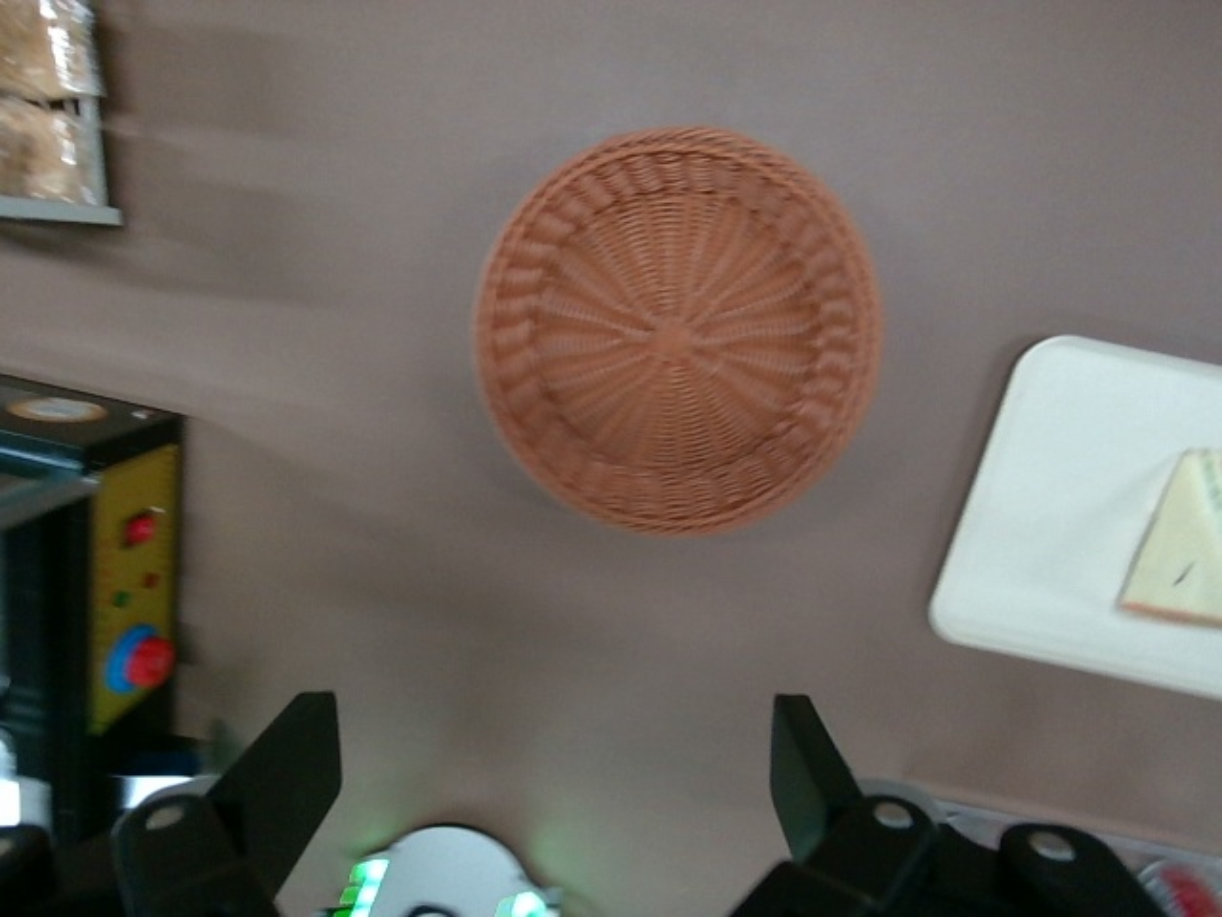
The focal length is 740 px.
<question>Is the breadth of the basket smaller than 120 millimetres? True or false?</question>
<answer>False.</answer>
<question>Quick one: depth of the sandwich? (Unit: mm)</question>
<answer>610</answer>
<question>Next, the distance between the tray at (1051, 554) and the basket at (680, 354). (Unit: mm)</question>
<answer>354</answer>
